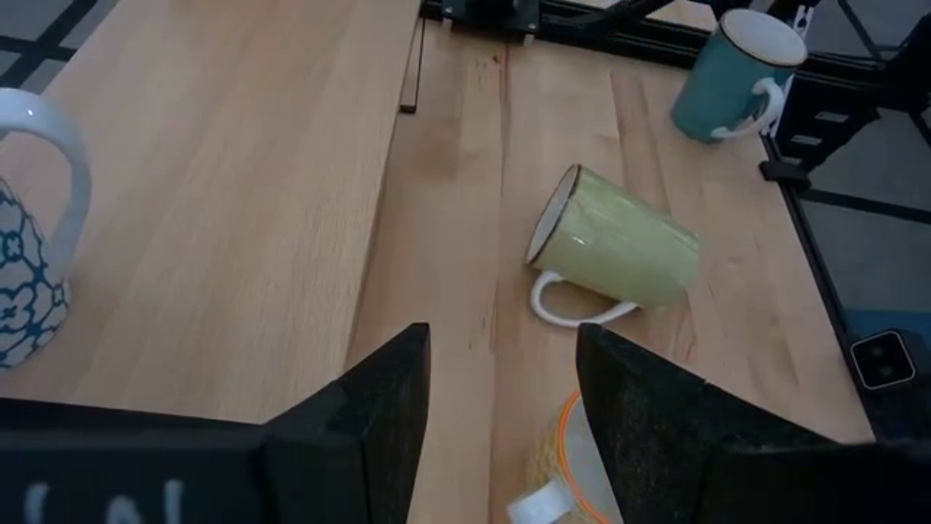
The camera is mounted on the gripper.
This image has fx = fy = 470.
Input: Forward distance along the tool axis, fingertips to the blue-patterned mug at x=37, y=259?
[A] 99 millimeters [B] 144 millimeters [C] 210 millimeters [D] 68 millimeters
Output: [D]
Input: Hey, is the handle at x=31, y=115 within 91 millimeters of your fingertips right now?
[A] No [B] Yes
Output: [A]
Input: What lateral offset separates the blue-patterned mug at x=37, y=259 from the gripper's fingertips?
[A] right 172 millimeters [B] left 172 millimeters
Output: [B]
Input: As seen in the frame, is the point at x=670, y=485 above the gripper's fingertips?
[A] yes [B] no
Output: [B]
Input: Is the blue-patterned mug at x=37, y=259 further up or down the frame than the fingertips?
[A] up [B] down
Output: [A]
